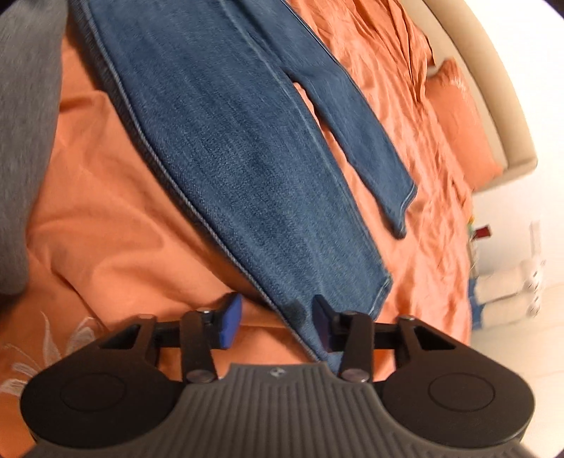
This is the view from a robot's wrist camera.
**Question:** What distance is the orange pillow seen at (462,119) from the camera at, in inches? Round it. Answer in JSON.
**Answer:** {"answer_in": 37}

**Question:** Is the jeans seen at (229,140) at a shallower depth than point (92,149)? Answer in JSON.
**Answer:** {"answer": false}

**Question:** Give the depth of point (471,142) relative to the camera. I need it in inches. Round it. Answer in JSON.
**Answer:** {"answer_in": 38}

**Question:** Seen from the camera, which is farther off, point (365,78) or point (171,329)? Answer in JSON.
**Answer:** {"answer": "point (365,78)"}

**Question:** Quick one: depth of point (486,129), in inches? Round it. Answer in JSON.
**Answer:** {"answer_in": 41}

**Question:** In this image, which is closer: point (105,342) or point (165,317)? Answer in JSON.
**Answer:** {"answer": "point (105,342)"}

